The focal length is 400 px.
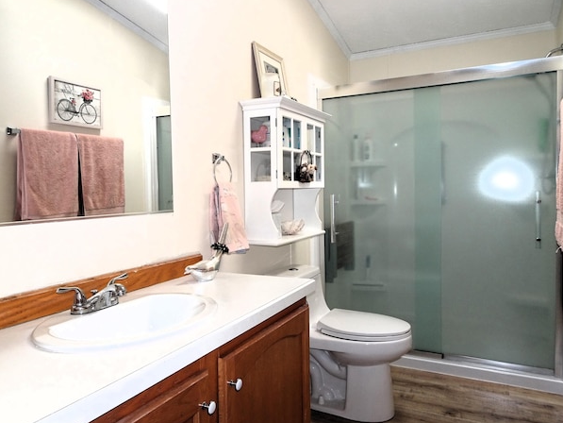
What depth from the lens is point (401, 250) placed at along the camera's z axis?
270 cm

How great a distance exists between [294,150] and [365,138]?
100 centimetres

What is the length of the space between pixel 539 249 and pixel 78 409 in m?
2.51

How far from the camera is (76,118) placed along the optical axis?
1.13 metres

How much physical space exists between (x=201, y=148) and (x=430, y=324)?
191cm

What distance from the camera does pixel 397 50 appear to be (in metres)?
3.43

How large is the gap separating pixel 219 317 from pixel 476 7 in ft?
9.28

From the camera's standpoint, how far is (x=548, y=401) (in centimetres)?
215

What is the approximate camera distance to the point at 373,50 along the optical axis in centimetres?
347

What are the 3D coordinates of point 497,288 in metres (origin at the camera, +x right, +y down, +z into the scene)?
(1.32, 0.47, 2.45)

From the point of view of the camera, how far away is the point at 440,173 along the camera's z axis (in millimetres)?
2549

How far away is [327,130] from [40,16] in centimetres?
208

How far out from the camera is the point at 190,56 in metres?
1.57

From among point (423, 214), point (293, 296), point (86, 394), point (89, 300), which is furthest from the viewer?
point (423, 214)

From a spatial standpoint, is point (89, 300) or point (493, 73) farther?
point (493, 73)

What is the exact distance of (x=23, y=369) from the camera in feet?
2.27

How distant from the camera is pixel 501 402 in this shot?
84.6 inches

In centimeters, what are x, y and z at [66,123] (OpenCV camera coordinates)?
(-59, -24, 110)

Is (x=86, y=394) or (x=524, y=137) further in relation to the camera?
(x=524, y=137)

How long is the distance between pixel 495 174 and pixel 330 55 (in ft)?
4.85

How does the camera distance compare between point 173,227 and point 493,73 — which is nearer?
point 173,227

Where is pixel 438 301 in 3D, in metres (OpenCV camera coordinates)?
(1.01, 0.58, 2.60)

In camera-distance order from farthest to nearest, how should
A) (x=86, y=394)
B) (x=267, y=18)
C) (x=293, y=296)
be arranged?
(x=267, y=18) > (x=293, y=296) > (x=86, y=394)
